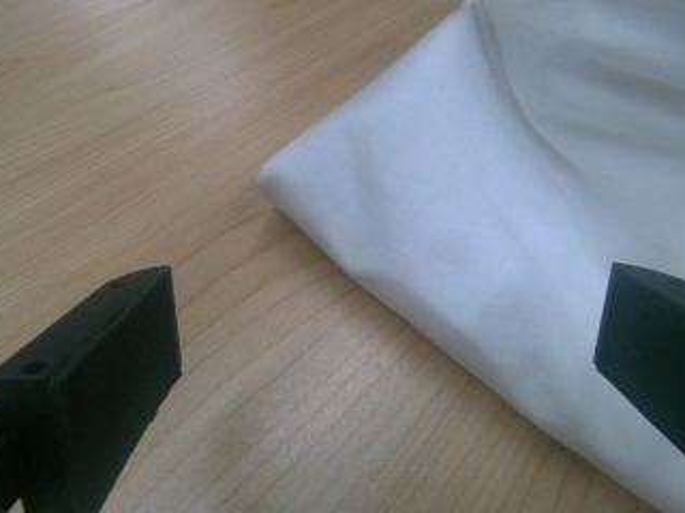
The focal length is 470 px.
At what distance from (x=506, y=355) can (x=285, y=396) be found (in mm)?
61

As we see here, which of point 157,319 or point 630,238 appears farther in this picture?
point 630,238

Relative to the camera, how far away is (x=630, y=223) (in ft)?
0.423

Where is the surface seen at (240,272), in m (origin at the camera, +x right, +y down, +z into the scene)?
(-0.033, 0.005, 0.149)

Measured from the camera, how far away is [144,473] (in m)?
0.116

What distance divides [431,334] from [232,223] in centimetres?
7.6

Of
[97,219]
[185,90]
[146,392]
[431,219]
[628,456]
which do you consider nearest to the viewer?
[146,392]

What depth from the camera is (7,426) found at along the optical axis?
0.060 meters

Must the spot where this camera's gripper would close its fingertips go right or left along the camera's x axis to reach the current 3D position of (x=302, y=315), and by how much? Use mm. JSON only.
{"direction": "left", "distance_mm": 20}

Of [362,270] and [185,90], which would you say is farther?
[185,90]

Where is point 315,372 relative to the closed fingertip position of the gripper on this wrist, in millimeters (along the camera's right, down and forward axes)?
(-16, 25, 17)

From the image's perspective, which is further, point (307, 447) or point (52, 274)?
point (52, 274)

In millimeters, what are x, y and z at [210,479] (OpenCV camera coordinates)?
(-33, 56, 116)

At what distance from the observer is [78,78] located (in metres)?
0.203

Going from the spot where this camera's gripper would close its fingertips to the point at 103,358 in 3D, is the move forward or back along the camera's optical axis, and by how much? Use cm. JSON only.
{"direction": "back", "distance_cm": 4.5}

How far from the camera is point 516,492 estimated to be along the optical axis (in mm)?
114

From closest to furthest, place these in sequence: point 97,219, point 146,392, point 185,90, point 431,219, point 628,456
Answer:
point 146,392 < point 628,456 < point 431,219 < point 97,219 < point 185,90

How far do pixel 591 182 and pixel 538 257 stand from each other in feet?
0.122

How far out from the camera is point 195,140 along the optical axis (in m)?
0.182

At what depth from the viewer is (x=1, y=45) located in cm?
21.7

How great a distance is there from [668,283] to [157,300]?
8.5cm

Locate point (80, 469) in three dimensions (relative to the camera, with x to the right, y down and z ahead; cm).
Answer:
(-3.7, 3.0, 6.4)

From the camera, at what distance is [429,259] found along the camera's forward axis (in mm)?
134

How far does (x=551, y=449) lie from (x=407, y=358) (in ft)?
0.142

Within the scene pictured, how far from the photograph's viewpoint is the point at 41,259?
0.152m

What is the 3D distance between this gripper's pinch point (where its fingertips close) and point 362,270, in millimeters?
26

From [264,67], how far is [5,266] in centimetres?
12.9
